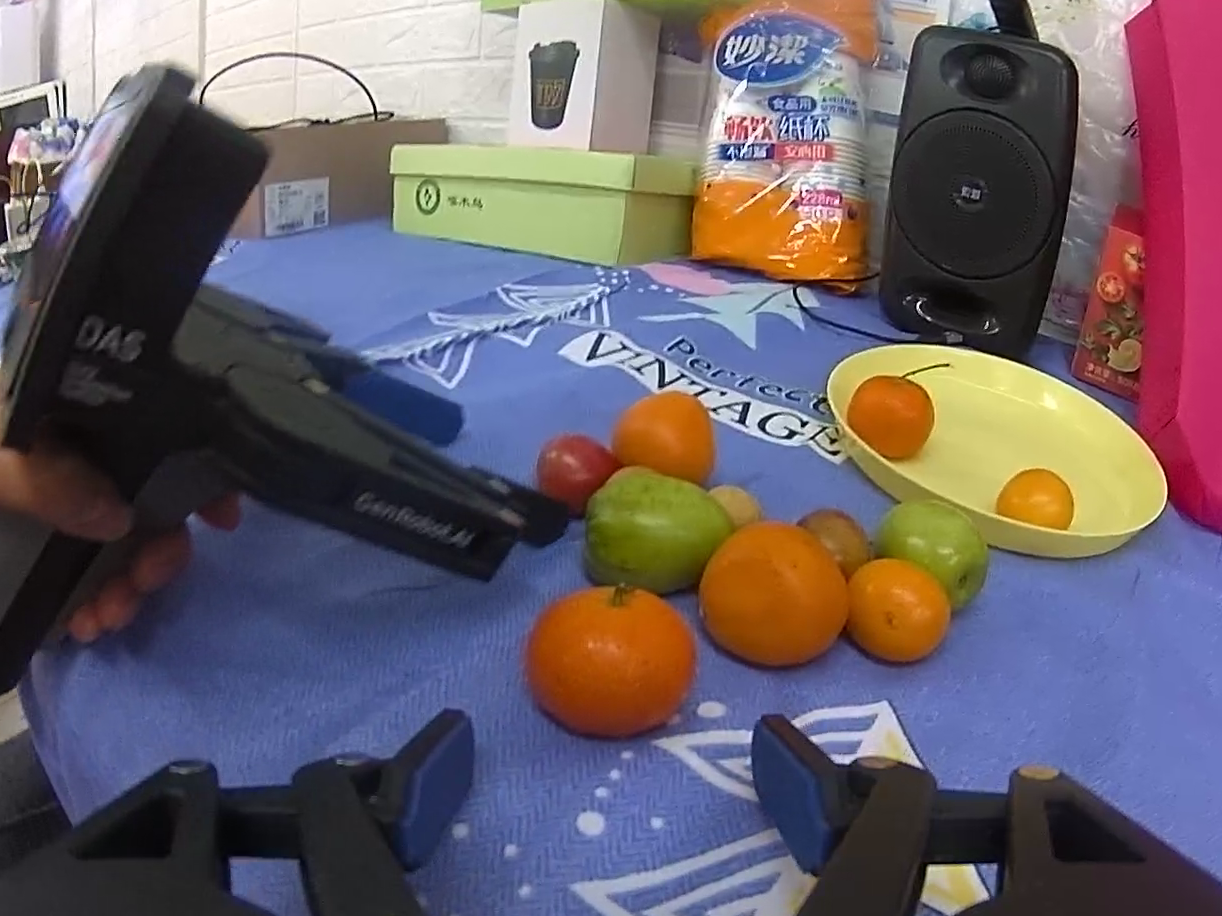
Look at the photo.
Prompt: Does moving the green apple a short way to the right in the image take it farther from the red tomato near column 573, row 469?
A. no
B. yes
Response: B

Prompt: To reach the red tomato near column 573, row 469 starting at the smaller orange fruit near column 1034, row 498, which would be the wrong way to move in the image, left or right?
A. left
B. right
Response: B

Prompt: Seen from the camera, is the motion right or left when the hand shifts sideways from where the lone tangerine near column 611, row 659 is to where the green apple is?
A. right
B. left
Response: A

Prompt: If the smaller orange fruit near column 1034, row 498 were pushed directly toward the centre of the photo, which way would it move in the image, right or left?
A. left
B. right
Response: A

Prompt: If the photo is trimmed a little at a time from the top, which of the black speaker or the green apple gets cut off first?
A. the black speaker
B. the green apple
Response: A

Prompt: If fog creeps into the image from the top edge, which of the green mango-like fruit near column 652, row 528 or the black speaker is swallowed first?
A. the green mango-like fruit
B. the black speaker
Response: B

